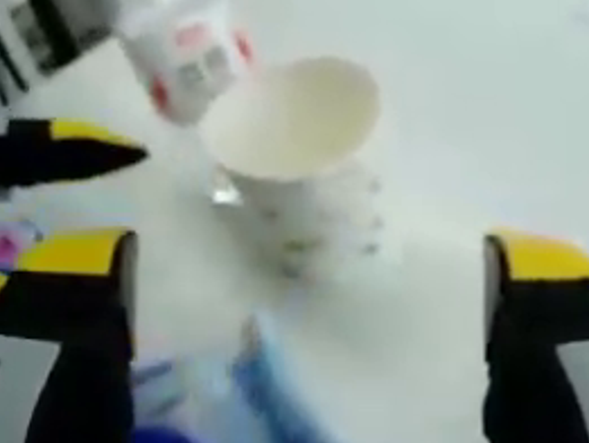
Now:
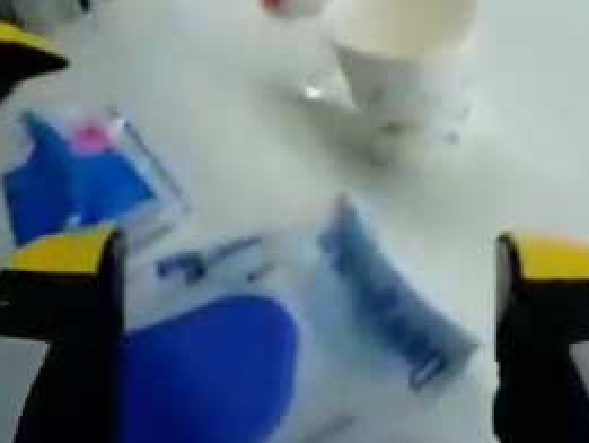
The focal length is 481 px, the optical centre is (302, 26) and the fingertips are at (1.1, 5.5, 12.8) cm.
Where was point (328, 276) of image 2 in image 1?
[241, 411]
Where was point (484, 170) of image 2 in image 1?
[411, 273]
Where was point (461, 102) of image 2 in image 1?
[371, 213]
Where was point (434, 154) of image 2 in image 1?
[349, 268]
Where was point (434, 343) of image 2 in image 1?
out of view
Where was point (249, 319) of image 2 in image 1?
out of view
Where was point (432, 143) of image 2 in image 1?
[345, 257]
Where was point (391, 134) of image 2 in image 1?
[297, 251]
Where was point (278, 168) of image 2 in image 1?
[187, 283]
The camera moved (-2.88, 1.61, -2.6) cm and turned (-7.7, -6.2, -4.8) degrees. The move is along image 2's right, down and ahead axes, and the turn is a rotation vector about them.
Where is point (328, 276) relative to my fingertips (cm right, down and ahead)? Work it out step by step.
In image 1: (241, 411)
Lens distortion: too large to triangulate
Depth ≈ 17.7 cm
Right of the camera ≈ 1.0 cm
Down from the camera ≈ 10.2 cm
Offset = (right, down, depth) - fingertips = (1.0, 10.2, 17.7) - (1.1, 5.5, 12.8) = (-0.1, 4.7, 4.9) cm
Would closing now pinch that exact spot? no
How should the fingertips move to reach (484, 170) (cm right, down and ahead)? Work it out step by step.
In image 1: (411, 273)
Lens distortion: too large to triangulate
Depth ≈ 21.4 cm
Right of the camera ≈ 8.8 cm
Down from the camera ≈ 7.0 cm
Offset = (right, down, depth) - fingertips = (8.8, 7.0, 21.4) - (1.1, 5.5, 12.8) = (7.7, 1.5, 8.6) cm
Would closing now pinch that exact spot? no
